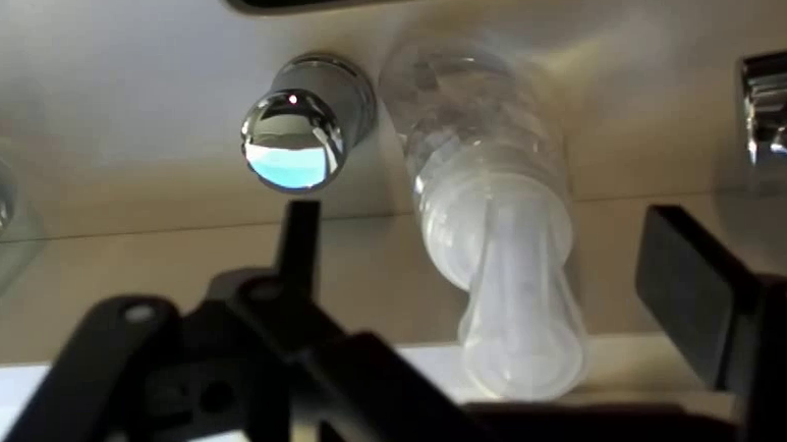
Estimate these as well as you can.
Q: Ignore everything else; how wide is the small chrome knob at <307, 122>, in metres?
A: I'd estimate 0.037 m.
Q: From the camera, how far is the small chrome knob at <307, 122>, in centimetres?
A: Somewhere near 27.2 cm.
